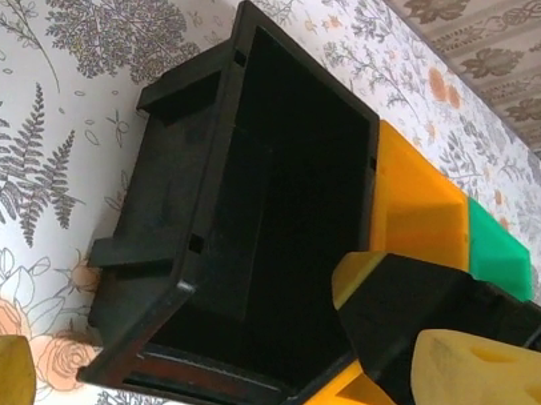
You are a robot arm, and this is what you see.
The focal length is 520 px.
How much distance lies between the black bin at (249, 233) and the point at (220, 279), point to point? Roughly is fine.
About 4 cm

distance from camera to the black bin at (249, 233)? Roughly is fine.
About 32 cm

what is the distance from camera to the point at (469, 221) minus the distance to the point at (109, 268)
Roughly is fine.
About 13 cm

